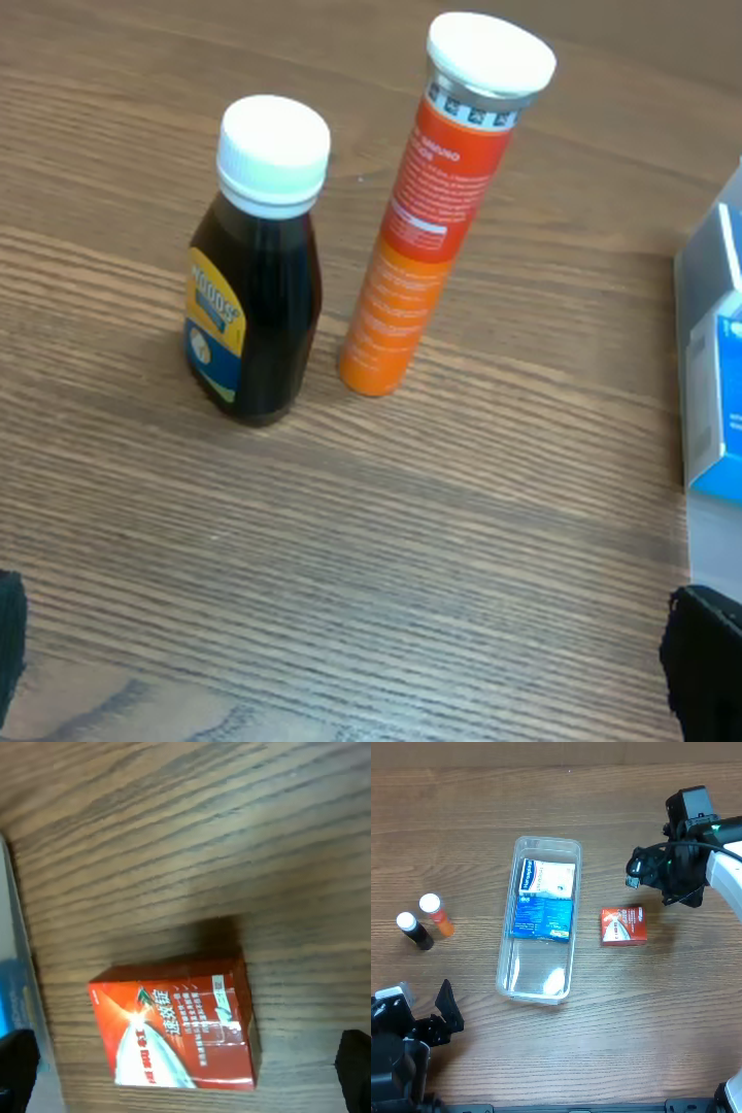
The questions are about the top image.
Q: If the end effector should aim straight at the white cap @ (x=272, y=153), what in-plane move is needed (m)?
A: 0.017 to the left, 0.047 up
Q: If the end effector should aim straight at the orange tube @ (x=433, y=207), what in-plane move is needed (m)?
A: 0.028 to the right, 0.029 up
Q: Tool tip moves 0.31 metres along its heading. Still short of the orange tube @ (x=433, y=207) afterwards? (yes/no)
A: No
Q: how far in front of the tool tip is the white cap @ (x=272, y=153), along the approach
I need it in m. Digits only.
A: 0.109
